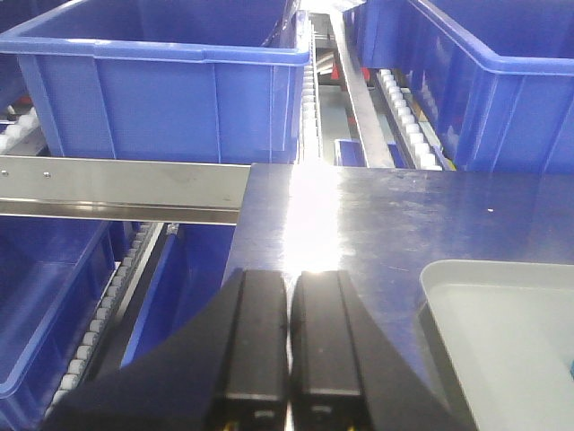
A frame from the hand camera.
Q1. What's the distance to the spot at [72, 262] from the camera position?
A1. 118.9cm.

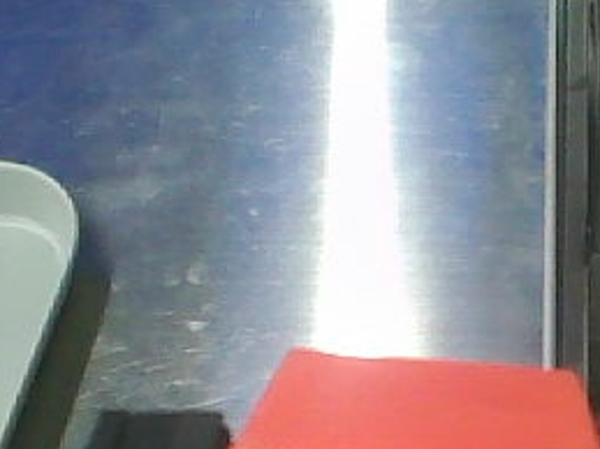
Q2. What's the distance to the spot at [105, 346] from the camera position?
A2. 32.3cm.

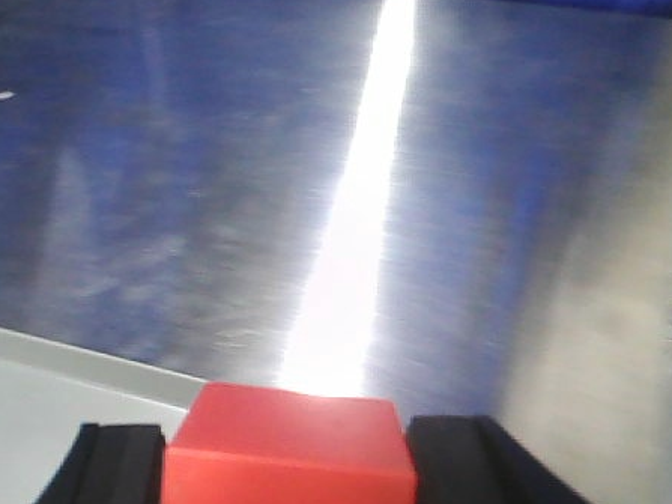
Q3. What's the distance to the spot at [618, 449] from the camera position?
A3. 30.4cm.

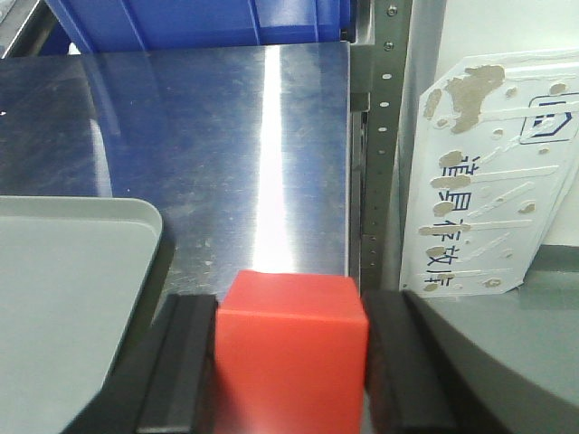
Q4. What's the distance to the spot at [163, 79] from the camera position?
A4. 47.7cm.

